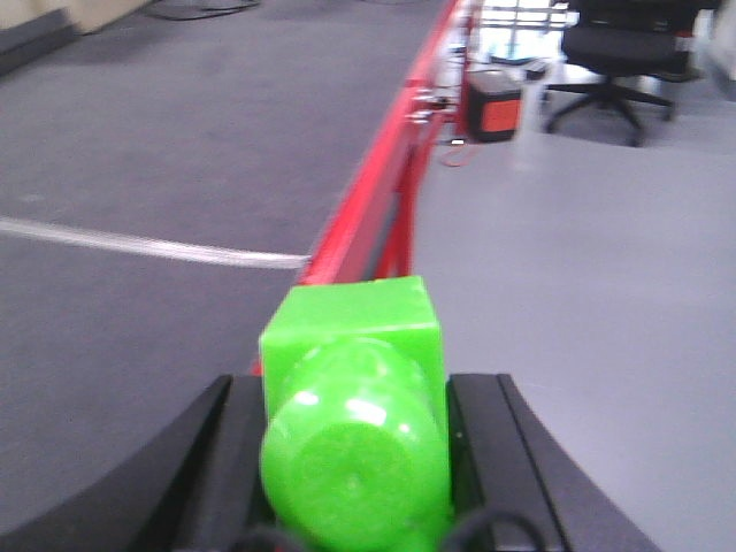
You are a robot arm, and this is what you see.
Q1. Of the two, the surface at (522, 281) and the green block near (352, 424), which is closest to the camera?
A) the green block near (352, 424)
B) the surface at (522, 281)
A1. A

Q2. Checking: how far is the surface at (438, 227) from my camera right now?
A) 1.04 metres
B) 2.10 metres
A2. B

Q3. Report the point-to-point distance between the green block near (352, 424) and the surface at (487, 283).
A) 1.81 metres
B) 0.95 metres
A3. A

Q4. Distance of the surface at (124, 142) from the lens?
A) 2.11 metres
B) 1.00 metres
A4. B

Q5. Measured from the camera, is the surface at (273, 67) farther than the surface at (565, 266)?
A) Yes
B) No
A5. B

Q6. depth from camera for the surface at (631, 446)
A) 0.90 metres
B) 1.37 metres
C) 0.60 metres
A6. B

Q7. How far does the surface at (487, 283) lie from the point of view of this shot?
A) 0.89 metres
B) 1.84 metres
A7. B

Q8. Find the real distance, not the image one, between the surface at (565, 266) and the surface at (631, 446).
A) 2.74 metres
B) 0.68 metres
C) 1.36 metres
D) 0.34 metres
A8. B

